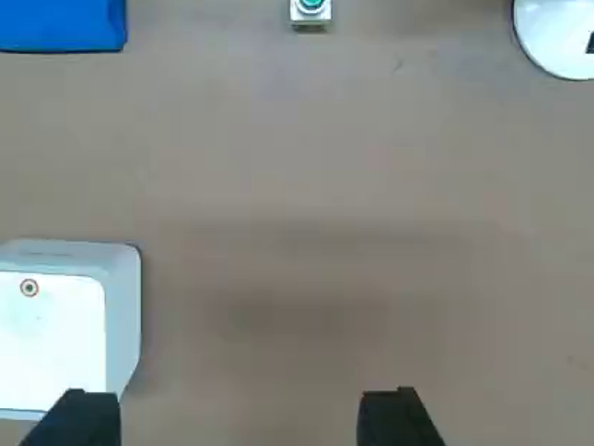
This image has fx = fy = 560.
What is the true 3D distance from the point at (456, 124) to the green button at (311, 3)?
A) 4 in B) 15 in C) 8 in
C
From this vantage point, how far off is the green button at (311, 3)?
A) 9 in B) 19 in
B
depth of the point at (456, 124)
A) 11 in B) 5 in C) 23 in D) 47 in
C
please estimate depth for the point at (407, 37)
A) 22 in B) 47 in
A
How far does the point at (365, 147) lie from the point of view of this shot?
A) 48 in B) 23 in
B
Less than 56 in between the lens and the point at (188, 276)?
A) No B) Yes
B
